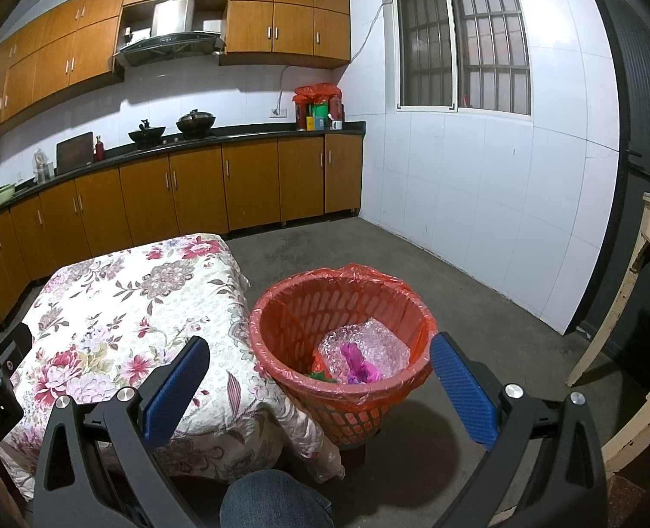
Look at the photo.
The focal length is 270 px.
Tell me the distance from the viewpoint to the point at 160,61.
~4.7 ft
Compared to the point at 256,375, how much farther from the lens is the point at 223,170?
~4.6 ft
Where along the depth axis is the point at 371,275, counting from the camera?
~1.7 ft
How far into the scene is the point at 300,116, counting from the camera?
~7.2 ft
